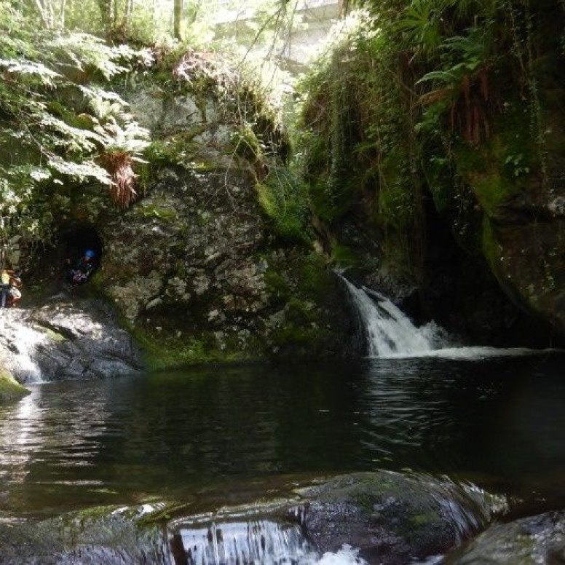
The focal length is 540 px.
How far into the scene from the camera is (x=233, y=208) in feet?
40.5

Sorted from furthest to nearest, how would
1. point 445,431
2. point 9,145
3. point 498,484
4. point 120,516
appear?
point 9,145
point 445,431
point 498,484
point 120,516

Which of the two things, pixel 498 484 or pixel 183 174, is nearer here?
pixel 498 484

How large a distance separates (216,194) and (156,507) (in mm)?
9698

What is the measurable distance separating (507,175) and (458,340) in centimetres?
528

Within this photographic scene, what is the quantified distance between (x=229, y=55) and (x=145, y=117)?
8.79 ft

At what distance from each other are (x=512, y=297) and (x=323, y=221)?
682cm

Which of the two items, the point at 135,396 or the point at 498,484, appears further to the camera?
the point at 135,396

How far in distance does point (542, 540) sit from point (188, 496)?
6.95 ft

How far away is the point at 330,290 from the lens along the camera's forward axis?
11906 millimetres

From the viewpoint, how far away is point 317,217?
46.0 ft

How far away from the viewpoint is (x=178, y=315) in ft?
37.6

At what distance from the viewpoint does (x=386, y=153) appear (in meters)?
11.0

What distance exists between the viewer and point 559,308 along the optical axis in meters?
6.86

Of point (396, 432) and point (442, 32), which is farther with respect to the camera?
point (442, 32)

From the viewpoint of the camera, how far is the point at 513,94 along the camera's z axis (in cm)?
726

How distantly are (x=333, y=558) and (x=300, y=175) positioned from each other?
12.5 metres

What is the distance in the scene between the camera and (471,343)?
11.6 meters

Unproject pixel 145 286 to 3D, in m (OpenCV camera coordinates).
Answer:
(-2.88, 0.08, 11.38)

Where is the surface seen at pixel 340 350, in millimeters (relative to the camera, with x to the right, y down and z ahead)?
(1195, 1406, 11195)

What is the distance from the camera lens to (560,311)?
6859mm

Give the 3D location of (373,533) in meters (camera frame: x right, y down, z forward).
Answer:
(0.53, 1.47, 3.17)

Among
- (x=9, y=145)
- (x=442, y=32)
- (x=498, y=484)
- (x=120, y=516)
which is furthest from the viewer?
(x=9, y=145)
